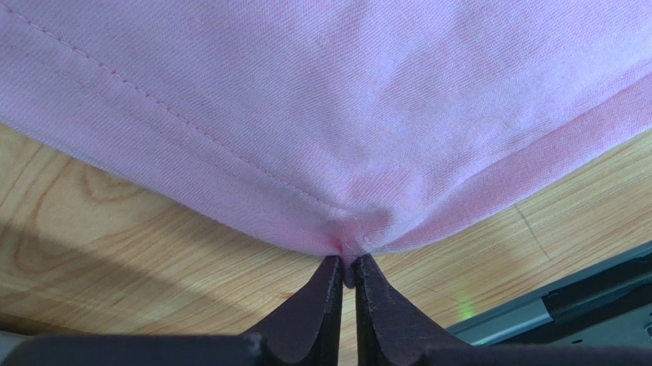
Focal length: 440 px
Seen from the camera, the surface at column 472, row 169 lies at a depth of 124 mm.
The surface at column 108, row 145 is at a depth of 101 mm.
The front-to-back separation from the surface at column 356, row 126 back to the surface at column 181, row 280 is 43 mm.
